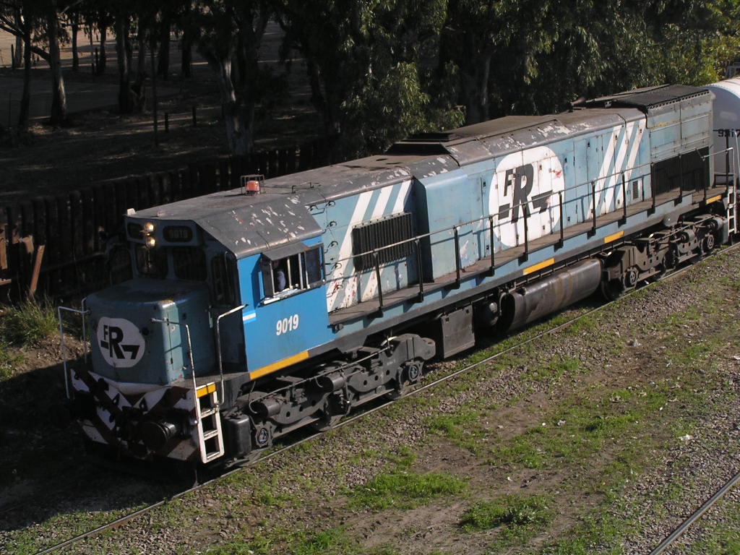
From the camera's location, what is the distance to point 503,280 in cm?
1423

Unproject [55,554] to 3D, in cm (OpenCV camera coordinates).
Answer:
(-329, 290, 930)

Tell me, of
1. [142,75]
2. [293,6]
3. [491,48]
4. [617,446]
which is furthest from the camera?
[142,75]

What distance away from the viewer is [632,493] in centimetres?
969

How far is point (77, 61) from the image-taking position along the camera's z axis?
5244cm

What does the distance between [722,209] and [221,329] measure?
1323 cm

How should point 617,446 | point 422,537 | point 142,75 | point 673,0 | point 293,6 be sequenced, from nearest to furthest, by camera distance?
point 422,537 < point 617,446 < point 293,6 < point 673,0 < point 142,75

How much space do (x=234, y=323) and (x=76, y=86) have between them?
39694mm

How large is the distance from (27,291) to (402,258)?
6882 millimetres

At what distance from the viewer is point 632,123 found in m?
17.3

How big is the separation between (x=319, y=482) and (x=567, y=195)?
794 centimetres

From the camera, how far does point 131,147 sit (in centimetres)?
3198

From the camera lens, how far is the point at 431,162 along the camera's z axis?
1359 cm

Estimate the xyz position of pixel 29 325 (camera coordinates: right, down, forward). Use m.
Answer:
(-5.57, 0.79, 14.53)

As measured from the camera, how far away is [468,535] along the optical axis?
9.07 meters

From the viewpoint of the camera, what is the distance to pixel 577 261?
16.2 metres

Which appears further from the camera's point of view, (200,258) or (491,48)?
(491,48)

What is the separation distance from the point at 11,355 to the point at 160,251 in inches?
192

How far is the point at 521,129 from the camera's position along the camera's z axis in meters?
15.3

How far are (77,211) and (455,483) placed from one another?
9.97 metres

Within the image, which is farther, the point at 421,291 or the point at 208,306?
the point at 421,291

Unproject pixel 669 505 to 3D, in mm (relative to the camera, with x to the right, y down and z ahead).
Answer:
(3160, 2405, 9383)

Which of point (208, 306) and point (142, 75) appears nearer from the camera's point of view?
point (208, 306)
